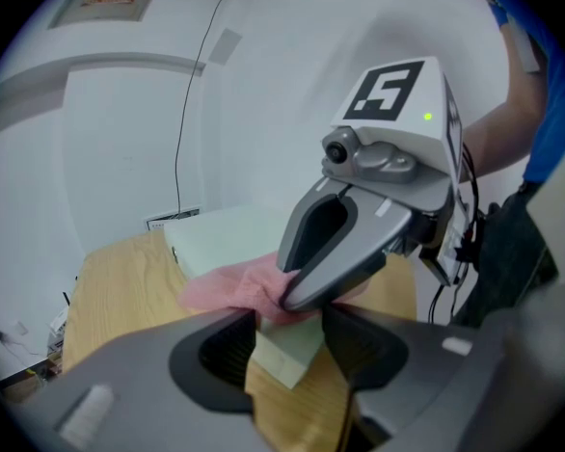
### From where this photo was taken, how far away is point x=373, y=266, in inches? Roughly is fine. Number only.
4

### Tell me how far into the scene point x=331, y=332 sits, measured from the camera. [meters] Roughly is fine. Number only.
0.06

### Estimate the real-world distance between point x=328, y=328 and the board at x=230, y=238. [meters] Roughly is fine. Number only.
0.19

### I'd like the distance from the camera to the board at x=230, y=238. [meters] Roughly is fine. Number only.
0.22

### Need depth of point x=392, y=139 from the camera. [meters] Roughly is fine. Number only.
0.08

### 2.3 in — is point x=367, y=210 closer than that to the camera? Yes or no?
No

